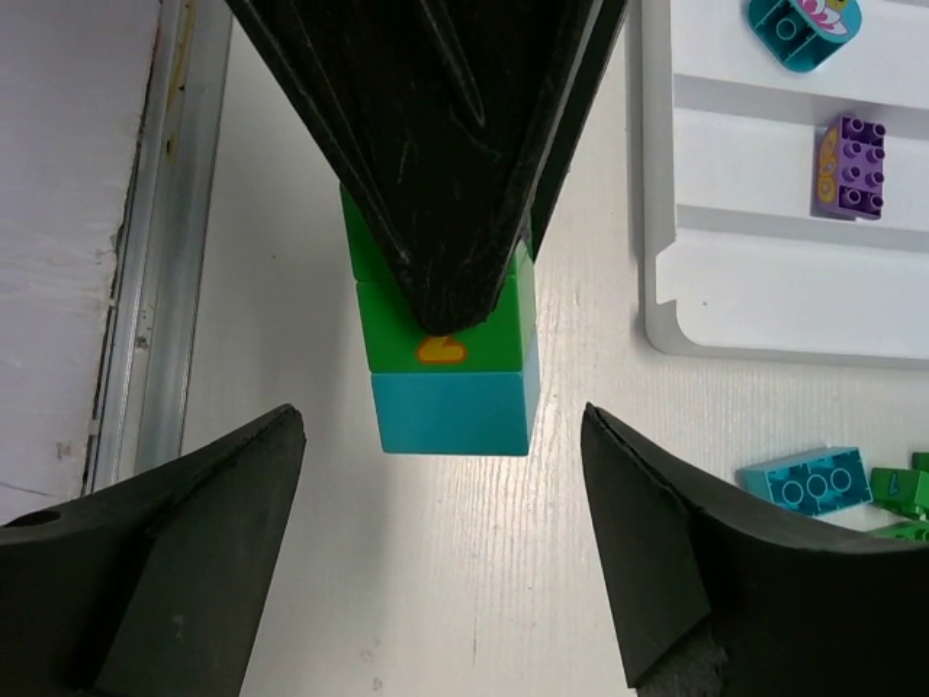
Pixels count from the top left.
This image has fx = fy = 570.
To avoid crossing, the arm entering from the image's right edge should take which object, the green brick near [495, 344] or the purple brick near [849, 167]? The purple brick.
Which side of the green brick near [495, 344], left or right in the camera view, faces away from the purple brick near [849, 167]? Left.
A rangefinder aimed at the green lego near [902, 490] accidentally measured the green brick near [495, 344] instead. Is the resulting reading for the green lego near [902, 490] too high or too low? Too low.
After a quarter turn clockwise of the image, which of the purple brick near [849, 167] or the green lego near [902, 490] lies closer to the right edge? The purple brick.
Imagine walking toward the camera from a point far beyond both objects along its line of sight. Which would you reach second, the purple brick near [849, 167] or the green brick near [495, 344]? The green brick.
